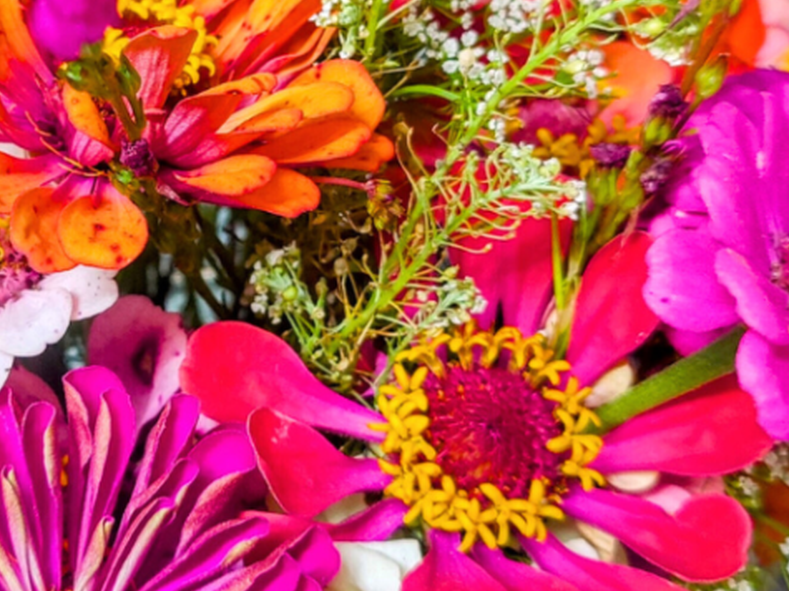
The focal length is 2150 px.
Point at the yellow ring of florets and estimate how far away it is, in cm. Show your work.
Position in the image: (489, 500)
Edge pixels: (376, 404), (603, 475)
Span in the image = sqrt((603 - 376)^2 + (475 - 404)^2) = 238 px
Real span ≈ 2.9 cm
Depth = focal length * real span / span in the image = 2150 * 2.9 / 238 = 26.2 cm
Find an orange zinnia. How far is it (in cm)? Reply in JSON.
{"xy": [165, 113], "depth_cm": 25.0}
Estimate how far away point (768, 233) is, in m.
0.260
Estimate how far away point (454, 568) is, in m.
0.257
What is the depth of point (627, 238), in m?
0.261
